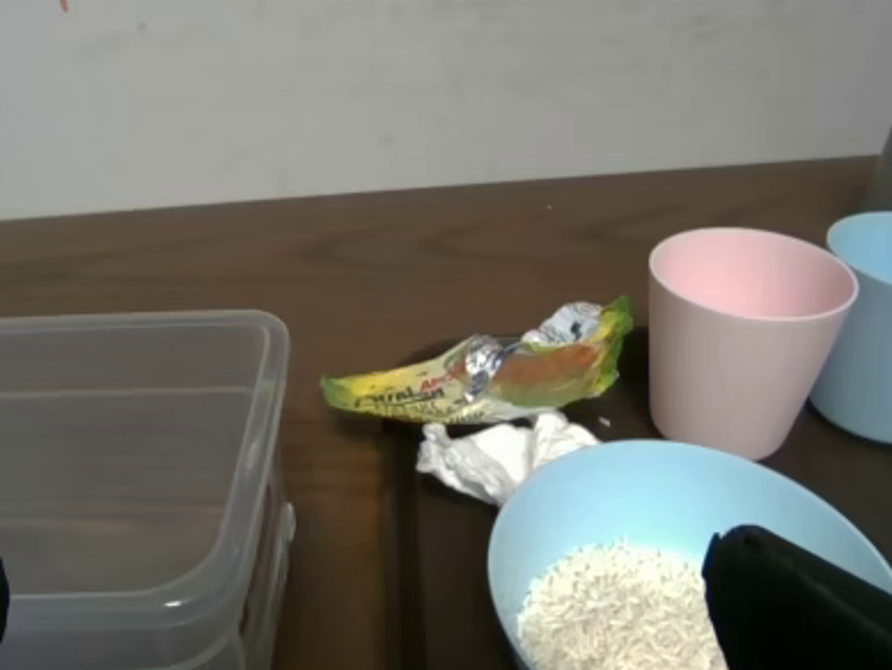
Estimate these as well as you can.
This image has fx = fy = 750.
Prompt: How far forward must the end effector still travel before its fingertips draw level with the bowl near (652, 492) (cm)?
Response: Roughly 14.1 centimeters ahead of the tips.

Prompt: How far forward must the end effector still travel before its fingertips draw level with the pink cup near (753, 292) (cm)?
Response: Roughly 22.4 centimeters ahead of the tips.

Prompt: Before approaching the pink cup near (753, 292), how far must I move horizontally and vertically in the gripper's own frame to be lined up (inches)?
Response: Go 6.8 inches right and 2.6 inches down.

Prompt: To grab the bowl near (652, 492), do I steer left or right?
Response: Right!

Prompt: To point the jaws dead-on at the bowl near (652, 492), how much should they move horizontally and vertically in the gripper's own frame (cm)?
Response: You'd move 10.7 centimeters right and 10.6 centimeters down.

